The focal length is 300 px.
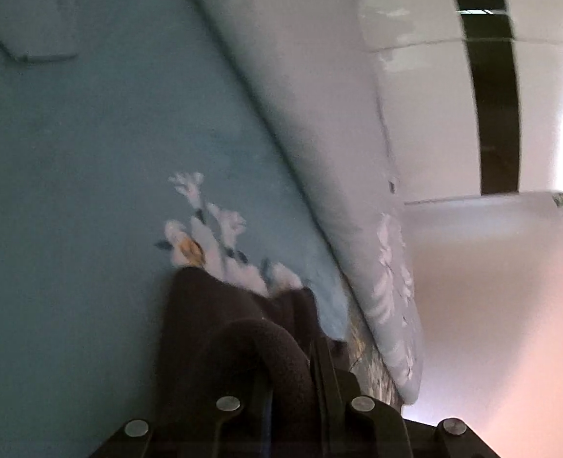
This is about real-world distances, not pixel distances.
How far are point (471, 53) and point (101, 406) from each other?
173.9 centimetres

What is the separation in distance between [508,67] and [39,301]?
182.9 centimetres

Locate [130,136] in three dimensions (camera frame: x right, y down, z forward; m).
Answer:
(-0.091, -0.058, 0.161)

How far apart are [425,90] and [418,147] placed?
36.0cm

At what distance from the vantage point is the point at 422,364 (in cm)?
106.5

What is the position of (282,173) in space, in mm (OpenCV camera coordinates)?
(1, -62, 333)

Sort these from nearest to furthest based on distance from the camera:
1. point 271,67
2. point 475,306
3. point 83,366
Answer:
point 83,366 → point 271,67 → point 475,306

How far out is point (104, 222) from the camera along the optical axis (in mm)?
141

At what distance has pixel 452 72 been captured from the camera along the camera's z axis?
121.0 centimetres

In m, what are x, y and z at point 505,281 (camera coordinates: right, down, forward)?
(2.046, 0.418, 2.163)

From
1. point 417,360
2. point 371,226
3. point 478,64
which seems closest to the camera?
point 371,226

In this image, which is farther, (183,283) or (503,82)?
(503,82)

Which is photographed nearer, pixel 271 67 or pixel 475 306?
pixel 271 67

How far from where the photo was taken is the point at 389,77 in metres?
1.34

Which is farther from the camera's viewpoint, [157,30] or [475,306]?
[475,306]

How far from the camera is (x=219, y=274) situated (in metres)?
0.22

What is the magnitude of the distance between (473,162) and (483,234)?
4.984 ft

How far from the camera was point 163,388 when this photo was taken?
5.84 inches

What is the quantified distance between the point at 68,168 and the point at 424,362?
2542mm

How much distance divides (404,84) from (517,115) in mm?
695

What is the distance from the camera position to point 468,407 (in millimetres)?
1611

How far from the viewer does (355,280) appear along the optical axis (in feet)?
1.57

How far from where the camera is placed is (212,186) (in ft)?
0.75
